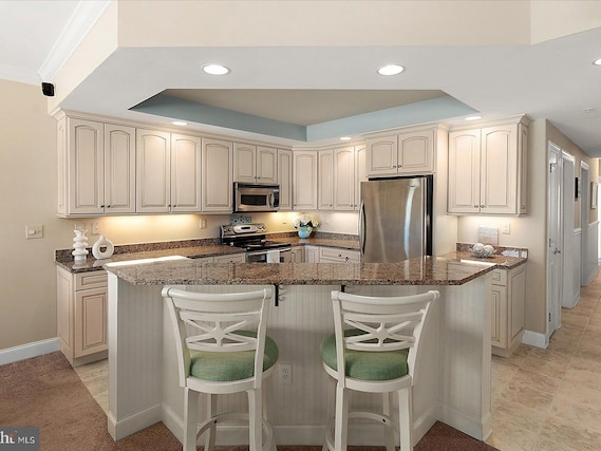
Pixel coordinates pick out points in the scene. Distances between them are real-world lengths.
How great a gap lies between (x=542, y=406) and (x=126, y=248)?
4038 millimetres

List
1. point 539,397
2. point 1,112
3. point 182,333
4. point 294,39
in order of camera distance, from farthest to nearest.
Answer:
point 1,112
point 539,397
point 294,39
point 182,333

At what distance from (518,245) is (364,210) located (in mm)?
1668

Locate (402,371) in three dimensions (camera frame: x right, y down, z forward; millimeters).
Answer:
(470, 669, 1653)

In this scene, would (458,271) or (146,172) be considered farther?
(146,172)

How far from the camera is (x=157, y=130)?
391 cm

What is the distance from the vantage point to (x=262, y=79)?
246 centimetres

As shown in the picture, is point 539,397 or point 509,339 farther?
point 509,339

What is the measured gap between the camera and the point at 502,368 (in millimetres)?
3247

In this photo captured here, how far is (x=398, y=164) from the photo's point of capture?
4.10 metres

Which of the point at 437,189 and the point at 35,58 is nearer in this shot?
the point at 35,58

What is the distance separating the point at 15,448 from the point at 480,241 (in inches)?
172

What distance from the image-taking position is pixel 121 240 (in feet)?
13.0

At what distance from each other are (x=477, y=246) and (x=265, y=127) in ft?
9.30

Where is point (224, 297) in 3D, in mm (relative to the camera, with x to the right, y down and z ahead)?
(-320, 303, 1528)

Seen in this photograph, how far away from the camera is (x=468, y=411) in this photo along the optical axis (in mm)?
2280

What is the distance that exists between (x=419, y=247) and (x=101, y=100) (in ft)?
10.8

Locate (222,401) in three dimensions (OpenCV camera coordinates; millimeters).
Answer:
(-467, 1056, 2169)

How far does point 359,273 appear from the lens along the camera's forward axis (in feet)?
6.70

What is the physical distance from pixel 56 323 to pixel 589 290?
7572mm

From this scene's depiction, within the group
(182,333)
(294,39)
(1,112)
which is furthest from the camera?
(1,112)

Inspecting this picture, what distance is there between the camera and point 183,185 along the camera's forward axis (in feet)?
13.5

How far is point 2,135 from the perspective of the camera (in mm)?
3272
